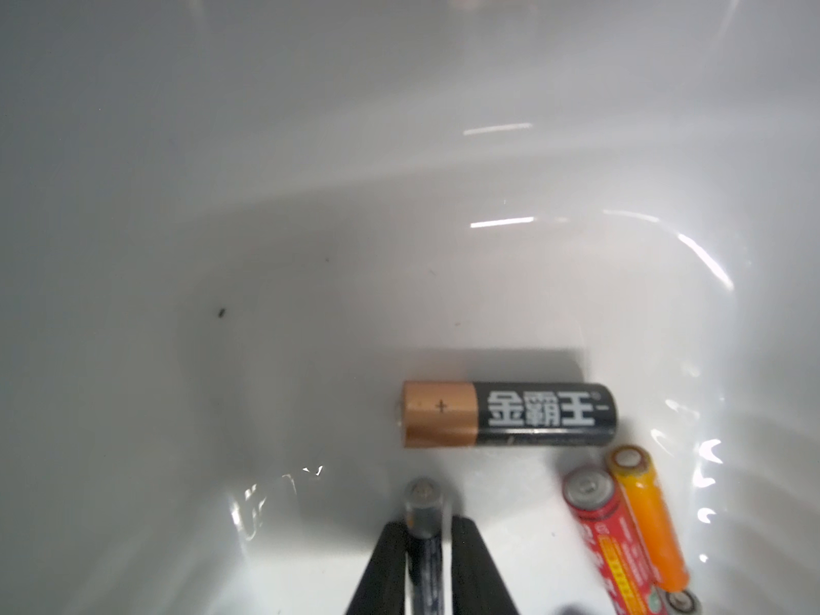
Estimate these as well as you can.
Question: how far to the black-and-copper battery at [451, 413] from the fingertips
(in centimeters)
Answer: 3.9 centimeters

